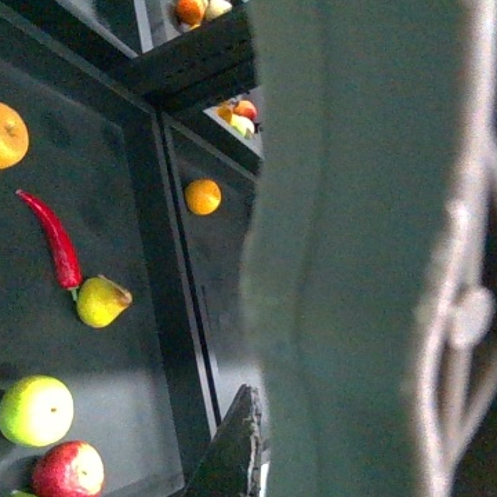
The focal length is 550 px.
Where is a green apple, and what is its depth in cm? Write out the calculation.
Position in the image: (35, 412)
Opposite edges: (29, 447), (41, 376)
Size in the image = sqrt((41 - 29)**2 + (447 - 376)**2) = 72 px
Real size ~ 7.8 cm
Depth = focal length * real size / size in the image = 550 * 7.8 / 72 = 59.6 cm
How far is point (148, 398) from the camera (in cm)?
89.7
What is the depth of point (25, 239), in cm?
73.4
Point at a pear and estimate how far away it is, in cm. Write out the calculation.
Position in the image: (104, 301)
Opposite edges: (81, 319), (117, 283)
Size in the image = sqrt((117 - 81)**2 + (319 - 283)**2) = 51 px
Real size ~ 7.2 cm
Depth = focal length * real size / size in the image = 550 * 7.2 / 51 = 77.6 cm
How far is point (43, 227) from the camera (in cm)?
77.1
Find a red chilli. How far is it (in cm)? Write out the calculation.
Position in the image: (54, 240)
Opposite edges: (33, 194), (77, 287)
Size in the image = sqrt((77 - 33)**2 + (287 - 194)**2) = 103 px
Real size ~ 14.0 cm
Depth = focal length * real size / size in the image = 550 * 14.0 / 103 = 74.8 cm
